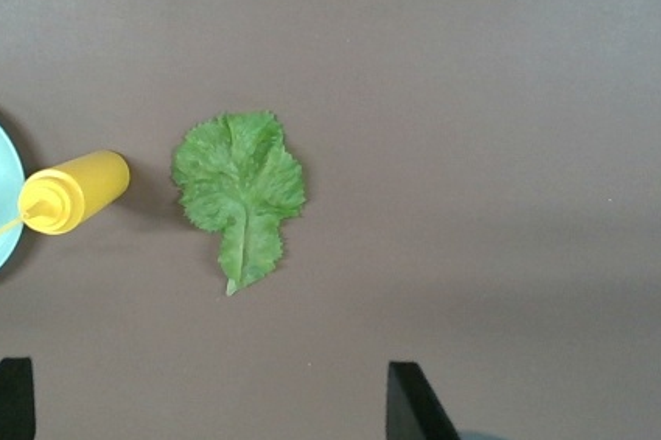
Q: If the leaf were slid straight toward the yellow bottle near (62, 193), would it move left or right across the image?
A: left
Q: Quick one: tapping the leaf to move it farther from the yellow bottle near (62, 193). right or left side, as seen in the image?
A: left
